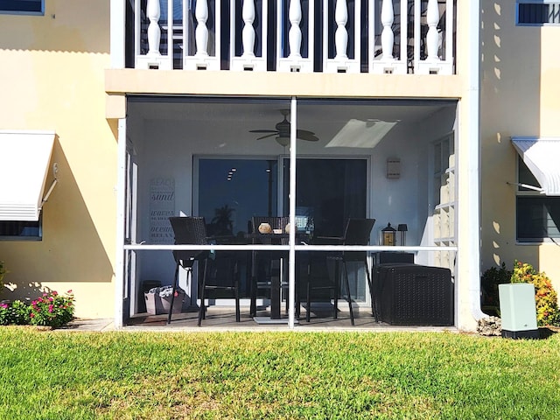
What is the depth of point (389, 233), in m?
10.648
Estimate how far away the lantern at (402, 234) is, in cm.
1078.1
